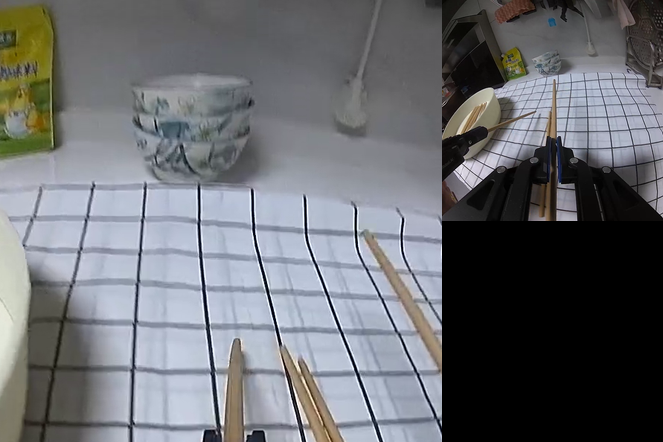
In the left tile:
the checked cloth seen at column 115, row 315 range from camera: 29 centimeters.
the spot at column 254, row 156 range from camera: 56 centimeters.
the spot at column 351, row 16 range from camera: 50 centimeters.
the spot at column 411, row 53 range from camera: 52 centimeters.
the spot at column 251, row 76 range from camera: 53 centimeters.
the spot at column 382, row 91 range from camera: 55 centimeters.
